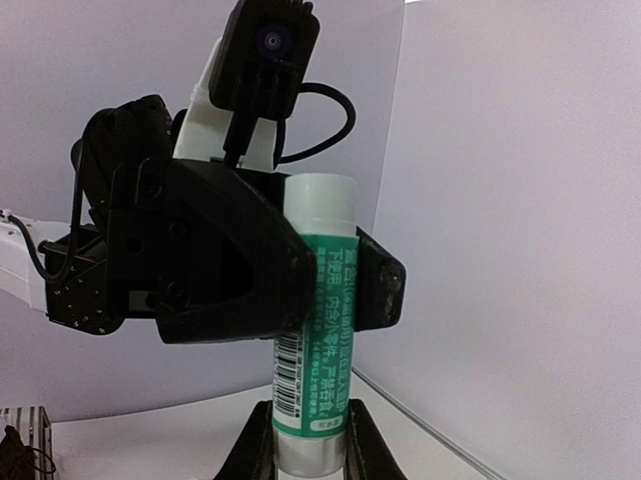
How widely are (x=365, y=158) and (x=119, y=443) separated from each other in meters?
0.771

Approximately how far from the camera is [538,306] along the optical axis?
0.494 meters

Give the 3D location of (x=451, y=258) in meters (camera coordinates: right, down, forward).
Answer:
(0.271, 0.035, 0.642)

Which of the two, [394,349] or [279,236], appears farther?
[394,349]

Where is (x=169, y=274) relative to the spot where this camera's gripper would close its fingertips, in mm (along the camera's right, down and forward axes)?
(-51, -40, 23)

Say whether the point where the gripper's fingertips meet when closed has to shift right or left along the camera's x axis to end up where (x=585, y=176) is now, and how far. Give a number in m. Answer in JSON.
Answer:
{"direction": "right", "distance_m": 0.427}

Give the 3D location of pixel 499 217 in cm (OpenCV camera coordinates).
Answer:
(33.2, -4.2, 55.4)

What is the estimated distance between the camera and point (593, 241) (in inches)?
16.25

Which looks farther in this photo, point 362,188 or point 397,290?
point 362,188

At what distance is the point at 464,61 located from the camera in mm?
575

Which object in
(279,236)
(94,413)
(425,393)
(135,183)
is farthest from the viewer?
(425,393)

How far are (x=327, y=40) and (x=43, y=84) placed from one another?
0.512m

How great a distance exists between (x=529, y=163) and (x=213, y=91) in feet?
1.826

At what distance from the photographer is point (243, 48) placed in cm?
11.9

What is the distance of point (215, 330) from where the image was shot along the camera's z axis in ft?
0.301

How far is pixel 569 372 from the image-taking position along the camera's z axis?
0.436 meters

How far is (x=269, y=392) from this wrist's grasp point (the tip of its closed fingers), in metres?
0.691

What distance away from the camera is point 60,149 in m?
0.403

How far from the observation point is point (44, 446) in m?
0.404

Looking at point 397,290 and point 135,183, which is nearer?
point 397,290

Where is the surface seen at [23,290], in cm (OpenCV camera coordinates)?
(-21.2, 3.6, 18.8)

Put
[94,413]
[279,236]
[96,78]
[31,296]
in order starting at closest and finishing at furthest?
[279,236]
[31,296]
[96,78]
[94,413]

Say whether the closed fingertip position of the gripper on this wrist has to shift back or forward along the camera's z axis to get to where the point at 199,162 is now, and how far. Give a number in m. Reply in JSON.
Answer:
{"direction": "forward", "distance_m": 0.022}

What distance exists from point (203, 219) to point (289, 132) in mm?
543

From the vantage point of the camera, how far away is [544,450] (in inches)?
17.77

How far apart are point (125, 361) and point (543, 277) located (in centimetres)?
75.1

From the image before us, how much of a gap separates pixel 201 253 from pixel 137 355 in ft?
1.872
